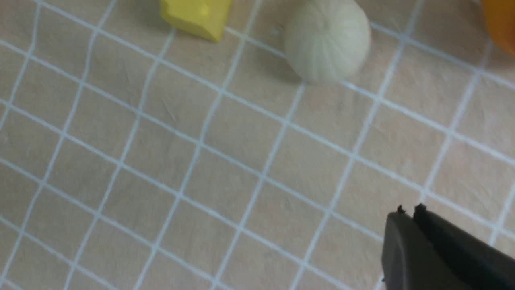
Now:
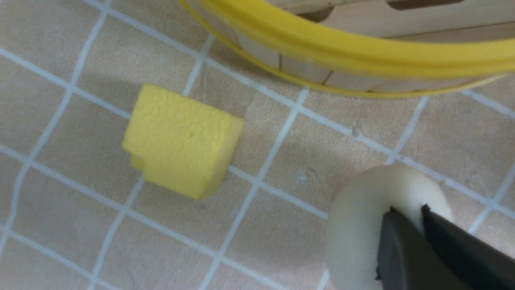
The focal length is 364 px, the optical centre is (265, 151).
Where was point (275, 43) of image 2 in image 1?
out of view
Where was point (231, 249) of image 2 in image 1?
[235, 88]
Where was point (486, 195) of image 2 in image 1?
[402, 33]
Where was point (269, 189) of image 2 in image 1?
[259, 44]
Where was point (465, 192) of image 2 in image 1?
[388, 32]
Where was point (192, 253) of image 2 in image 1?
[211, 93]
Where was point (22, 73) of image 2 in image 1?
out of view
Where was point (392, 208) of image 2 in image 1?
on the gripper
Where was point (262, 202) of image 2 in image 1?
[255, 53]
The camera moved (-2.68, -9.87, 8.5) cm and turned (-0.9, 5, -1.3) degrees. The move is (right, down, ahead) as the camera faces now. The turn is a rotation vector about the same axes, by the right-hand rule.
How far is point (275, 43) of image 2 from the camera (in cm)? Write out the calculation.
In image 1: out of view, so can't triangulate
Estimated depth ≈ 11.2 cm
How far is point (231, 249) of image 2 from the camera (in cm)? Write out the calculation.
In image 1: (235, 88)
Lens distortion: small
Without the rotation = (235, 88) rotated by (0.9, -5, 1.3) degrees = (204, 80)
Shift in y = 80 - 249 = -169 px
Pixels from centre = 80 - 151 = -71 px
Depth = (focal length * move down - pixels from centre * move ahead) / shift = (364 * (-9.87) - (-71) * 8.5) / (-169) = (-3592.68 - (-603.5)) / (-169) = -2989.18 / (-169) = 17.7 cm
